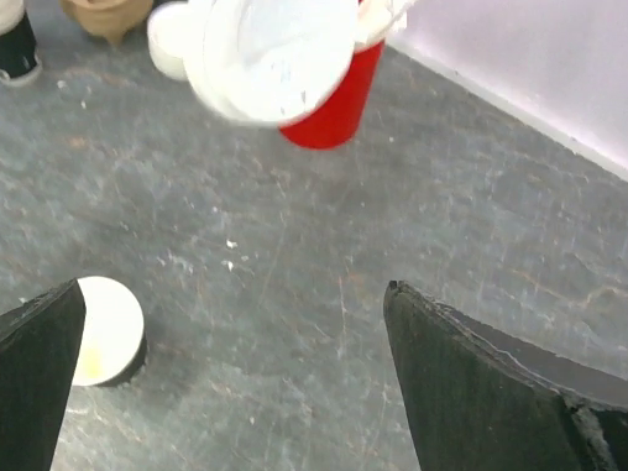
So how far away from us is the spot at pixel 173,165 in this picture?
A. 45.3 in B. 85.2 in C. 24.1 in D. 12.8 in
C
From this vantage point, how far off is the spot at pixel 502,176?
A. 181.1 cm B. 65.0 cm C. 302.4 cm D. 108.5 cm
B
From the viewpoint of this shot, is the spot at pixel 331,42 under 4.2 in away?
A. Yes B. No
B
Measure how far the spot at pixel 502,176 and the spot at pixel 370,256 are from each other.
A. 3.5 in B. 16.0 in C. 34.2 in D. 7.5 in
D
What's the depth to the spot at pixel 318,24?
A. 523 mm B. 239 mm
B
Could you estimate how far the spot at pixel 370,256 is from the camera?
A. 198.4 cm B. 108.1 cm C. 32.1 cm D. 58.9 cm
D
